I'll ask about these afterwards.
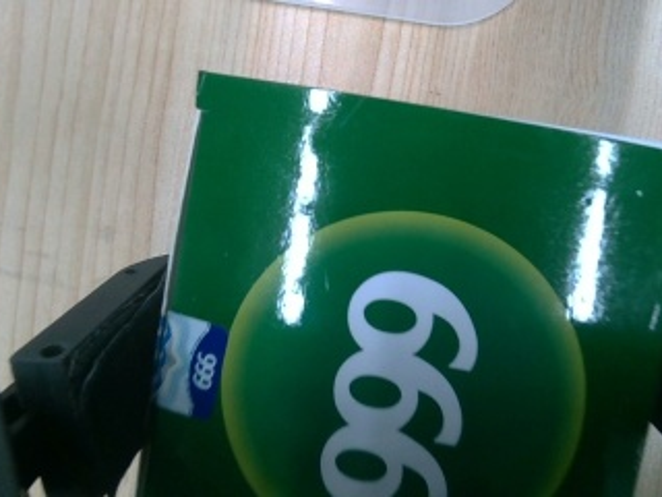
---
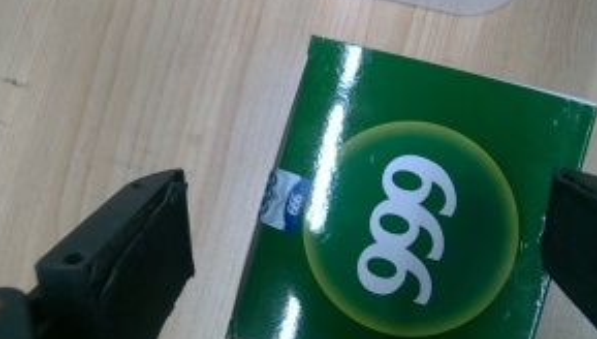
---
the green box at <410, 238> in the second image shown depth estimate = 0.115m
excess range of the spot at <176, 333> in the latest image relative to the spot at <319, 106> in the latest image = 0.088m
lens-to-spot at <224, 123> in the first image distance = 0.065m
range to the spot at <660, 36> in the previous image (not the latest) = 0.135m
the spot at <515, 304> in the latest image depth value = 0.110m
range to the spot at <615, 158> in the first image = 0.061m
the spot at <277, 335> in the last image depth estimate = 0.120m
